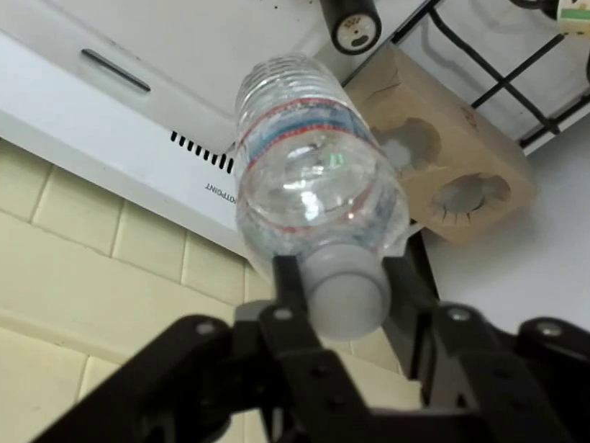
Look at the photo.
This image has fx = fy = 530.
Query: The whitish cap at pixel 349,300 or the burner grate at pixel 505,82: which one is farther away from the camera?
Result: The burner grate.
Query: Of pixel 345,412 and pixel 299,238, which has the smaller depth?
Result: Pixel 345,412.
Query: For this image, is the camera closer to pixel 436,390 or not, when compared with pixel 439,436?
Result: No.
Query: What's the distance to pixel 221,289 from the camera position? In centimeters, please. A rough figure will do. Write numbers in words.
Result: Fifty-nine centimetres.
Query: I'm checking: pixel 24,334 further than 30 centimetres from the camera?
Result: Yes.
Query: What is the distance between the whitish cap at pixel 349,300 and the burner grate at pixel 505,82, measured point to point? In centimeters, please. A rough figure will do. Write numbers in words.
Result: Fifty centimetres.
